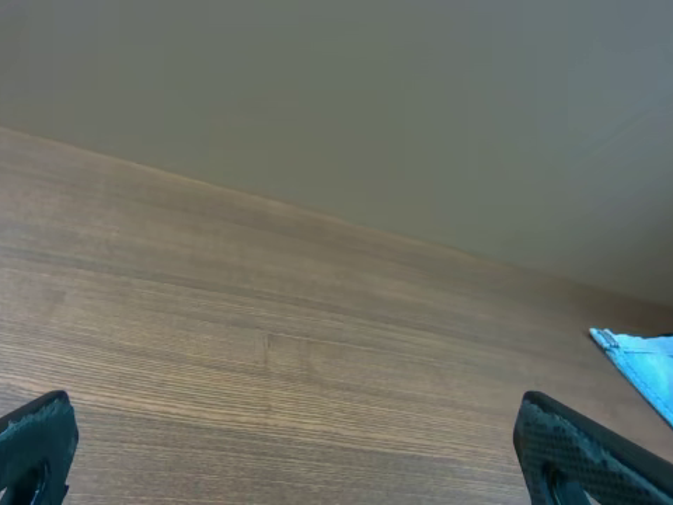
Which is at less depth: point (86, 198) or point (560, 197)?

point (86, 198)

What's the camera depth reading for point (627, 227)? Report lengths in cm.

74.1

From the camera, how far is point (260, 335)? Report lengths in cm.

37.7

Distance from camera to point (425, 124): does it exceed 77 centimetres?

no

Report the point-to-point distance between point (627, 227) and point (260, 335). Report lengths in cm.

64.0

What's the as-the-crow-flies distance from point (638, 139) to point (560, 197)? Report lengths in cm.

12.1

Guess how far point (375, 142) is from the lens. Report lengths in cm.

59.5

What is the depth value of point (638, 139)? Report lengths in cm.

65.6

